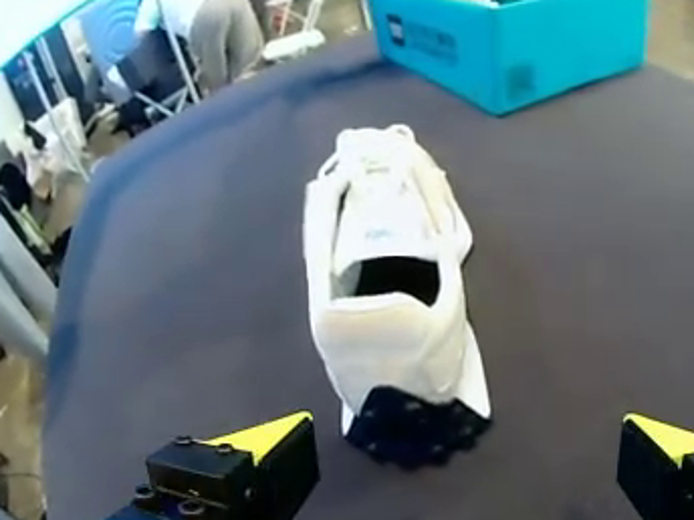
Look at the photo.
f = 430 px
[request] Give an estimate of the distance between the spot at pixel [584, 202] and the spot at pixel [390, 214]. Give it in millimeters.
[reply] Looks like 200 millimeters.
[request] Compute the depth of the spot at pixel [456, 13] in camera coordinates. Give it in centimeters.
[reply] 43 centimeters.
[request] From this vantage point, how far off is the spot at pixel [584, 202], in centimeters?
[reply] Roughly 34 centimeters.
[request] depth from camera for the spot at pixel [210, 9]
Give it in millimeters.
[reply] Roughly 2081 millimeters.
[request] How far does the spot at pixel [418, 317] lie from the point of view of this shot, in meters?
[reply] Close to 0.18 meters.
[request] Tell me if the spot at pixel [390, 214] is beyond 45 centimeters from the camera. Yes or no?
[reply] No
